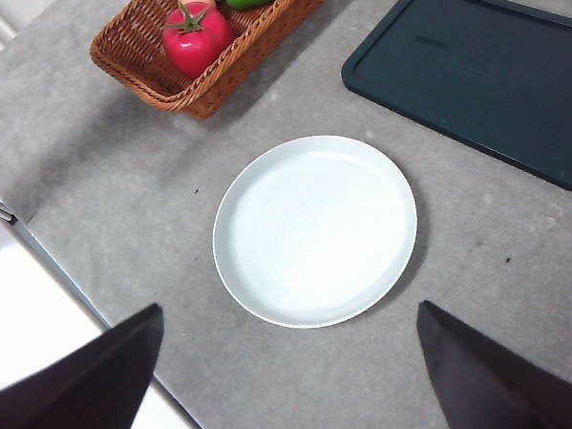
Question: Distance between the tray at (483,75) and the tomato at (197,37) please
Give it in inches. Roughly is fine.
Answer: I'd say 12 inches.

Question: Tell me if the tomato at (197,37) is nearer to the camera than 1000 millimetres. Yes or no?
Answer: Yes

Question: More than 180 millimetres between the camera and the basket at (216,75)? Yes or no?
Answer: Yes

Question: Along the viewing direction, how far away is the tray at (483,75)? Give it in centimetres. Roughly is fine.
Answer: Roughly 41 centimetres.

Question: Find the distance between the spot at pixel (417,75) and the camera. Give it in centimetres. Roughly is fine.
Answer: Somewhere near 43 centimetres.

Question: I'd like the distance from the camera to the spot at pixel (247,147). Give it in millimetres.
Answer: Looks like 463 millimetres.

